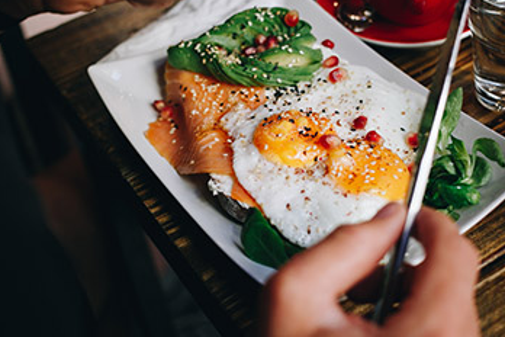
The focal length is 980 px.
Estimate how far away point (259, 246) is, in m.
0.560
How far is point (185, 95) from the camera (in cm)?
66.5
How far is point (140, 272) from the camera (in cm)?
78.7
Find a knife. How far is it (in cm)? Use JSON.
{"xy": [425, 148], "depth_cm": 50.1}
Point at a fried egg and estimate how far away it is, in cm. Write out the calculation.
Position in the image: (325, 151)
Endpoints: (215, 186), (421, 109)
Apparent size = sqrt((421 - 215)**2 + (186 - 109)**2) = 220 px
Real size ~ 13.4 cm
Depth = focal length * real size / apparent size = 980 * 13.4 / 220 = 59.7 cm
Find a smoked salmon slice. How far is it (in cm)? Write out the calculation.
Position in the image: (199, 124)
Endpoints: (190, 71), (234, 198)
Apparent size = sqrt((234 - 190)**2 + (198 - 71)**2) = 134 px
Real size ~ 8.9 cm
Depth = focal length * real size / apparent size = 980 * 8.9 / 134 = 65.1 cm
